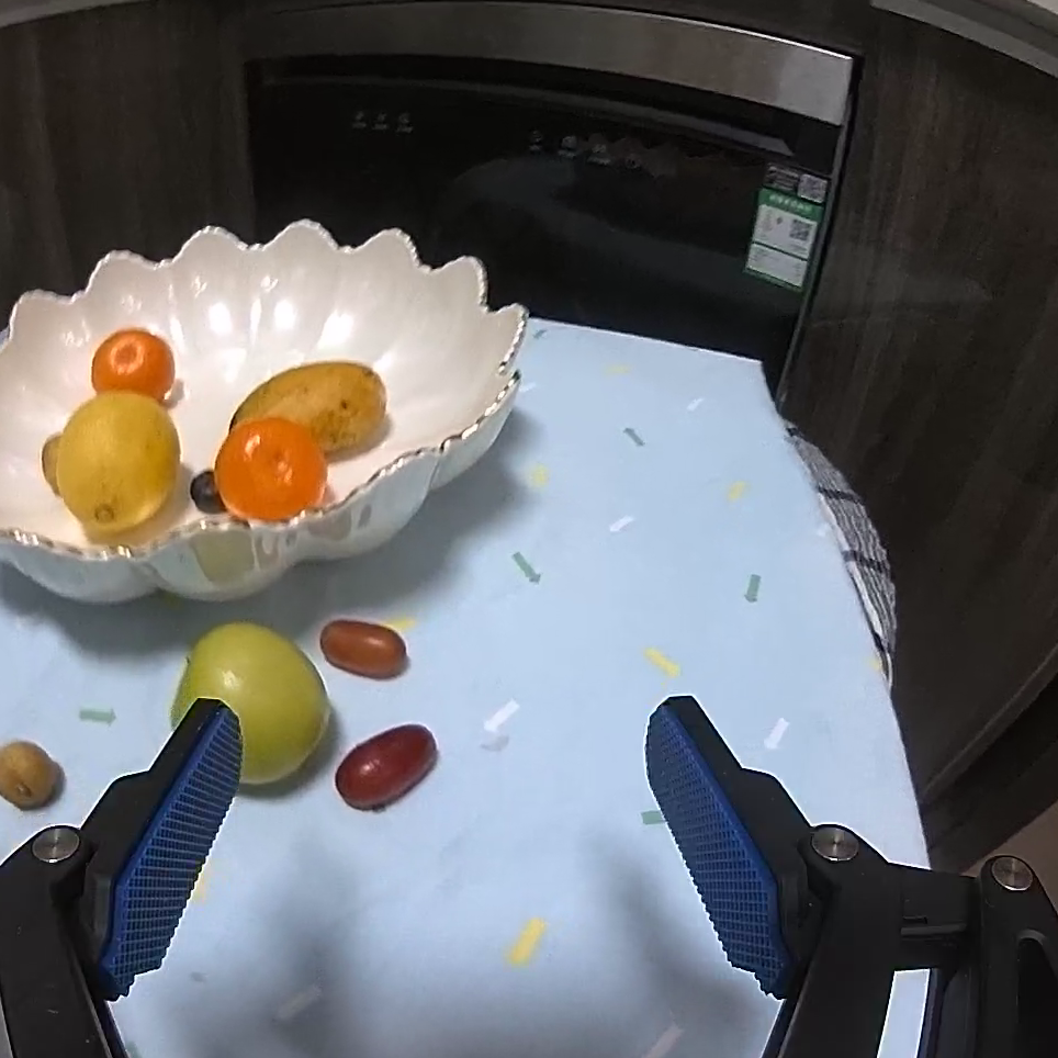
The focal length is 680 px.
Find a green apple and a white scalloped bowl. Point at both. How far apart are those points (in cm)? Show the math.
Green apple: pixel (258, 682), depth ≈ 17.9 cm
White scalloped bowl: pixel (258, 297), depth ≈ 38.1 cm
Offset in the image plane ≈ 19.0 cm
Depth offset = 38.1 − 17.9 = 20.2 cm
Total distance = √(offset in the image plane² + depth offset²) = √(19.0² + 20.2²) = 27.7 cm
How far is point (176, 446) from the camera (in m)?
0.268
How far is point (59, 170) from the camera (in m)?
0.523
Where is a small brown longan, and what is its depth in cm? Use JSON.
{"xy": [24, 772], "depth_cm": 17.4}
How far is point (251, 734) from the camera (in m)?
0.175
